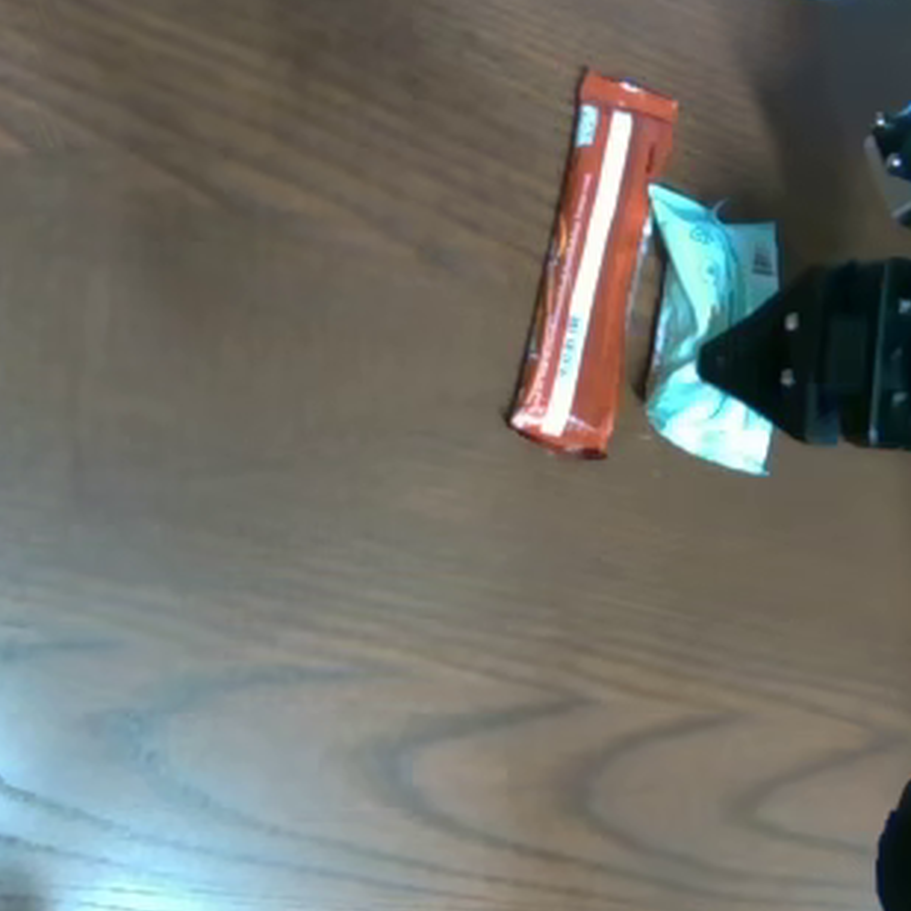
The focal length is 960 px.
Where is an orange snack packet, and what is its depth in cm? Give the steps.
Position in the image: (567, 402)
Opposite edges: (556, 447), (633, 86)
Span in the image = sqrt((633 - 556)^2 + (447 - 86)^2) = 369 px
True span: about 17.6 cm
Distance from the camera = focal length * true span / span in the image = 960 * 17.6 / 369 = 45.8 cm
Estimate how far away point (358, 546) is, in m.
0.418
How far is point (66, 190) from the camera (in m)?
0.379
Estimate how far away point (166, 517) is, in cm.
39.2
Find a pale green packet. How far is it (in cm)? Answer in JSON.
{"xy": [723, 255], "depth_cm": 45.1}
